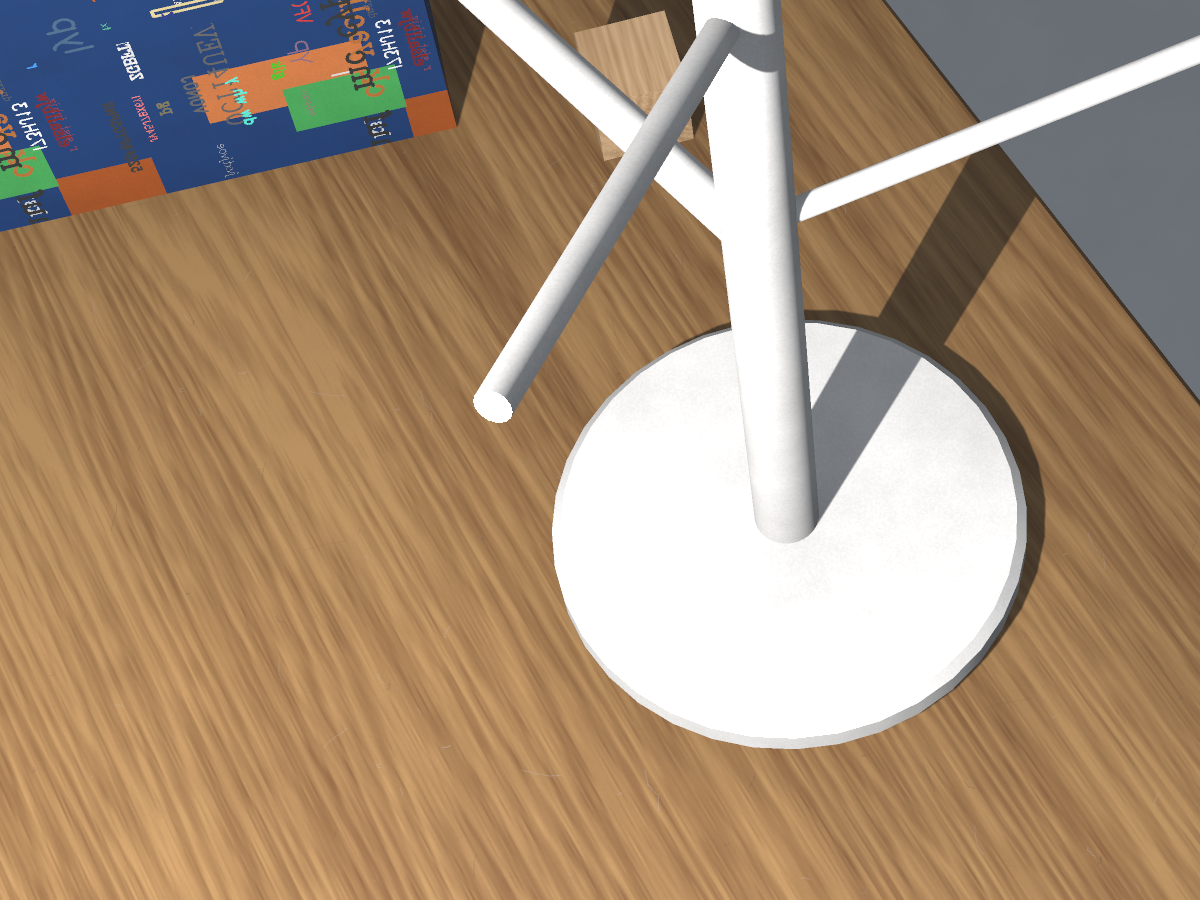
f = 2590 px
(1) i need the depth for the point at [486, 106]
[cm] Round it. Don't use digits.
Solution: ninety-one centimetres
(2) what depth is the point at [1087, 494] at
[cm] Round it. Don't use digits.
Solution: eighty centimetres
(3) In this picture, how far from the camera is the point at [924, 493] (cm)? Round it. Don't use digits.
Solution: seventy-nine centimetres
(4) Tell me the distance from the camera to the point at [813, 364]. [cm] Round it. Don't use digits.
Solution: eighty-two centimetres
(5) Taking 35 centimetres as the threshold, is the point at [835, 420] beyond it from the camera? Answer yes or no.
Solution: yes
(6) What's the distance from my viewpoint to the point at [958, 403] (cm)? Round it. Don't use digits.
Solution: eighty-one centimetres
